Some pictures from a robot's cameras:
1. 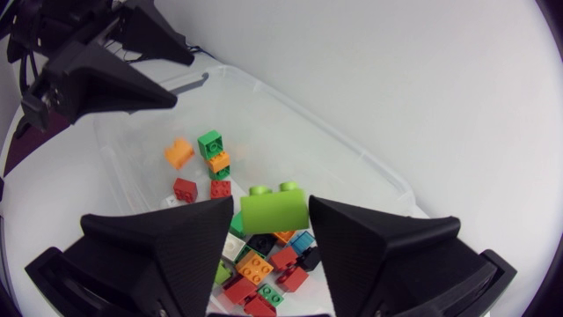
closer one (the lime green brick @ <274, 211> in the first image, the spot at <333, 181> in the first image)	the lime green brick @ <274, 211> in the first image
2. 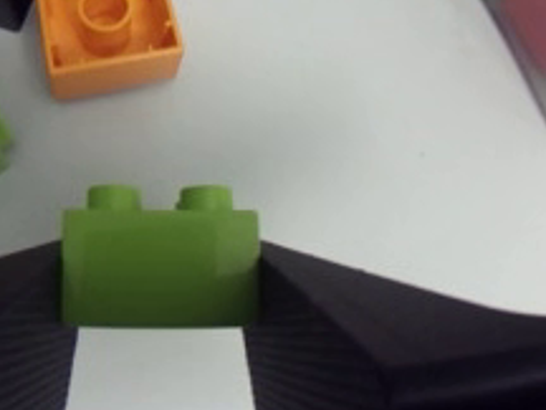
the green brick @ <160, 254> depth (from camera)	3.4 inches
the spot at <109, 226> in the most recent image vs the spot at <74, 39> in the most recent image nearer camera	the spot at <109, 226> in the most recent image
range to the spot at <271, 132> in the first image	9.3 inches
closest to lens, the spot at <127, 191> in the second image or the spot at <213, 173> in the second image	the spot at <127, 191> in the second image
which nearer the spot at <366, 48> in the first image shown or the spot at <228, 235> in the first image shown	the spot at <228, 235> in the first image shown
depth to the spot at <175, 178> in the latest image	5.7 inches
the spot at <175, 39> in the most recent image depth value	5.0 inches
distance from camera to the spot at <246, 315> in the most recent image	3.4 inches
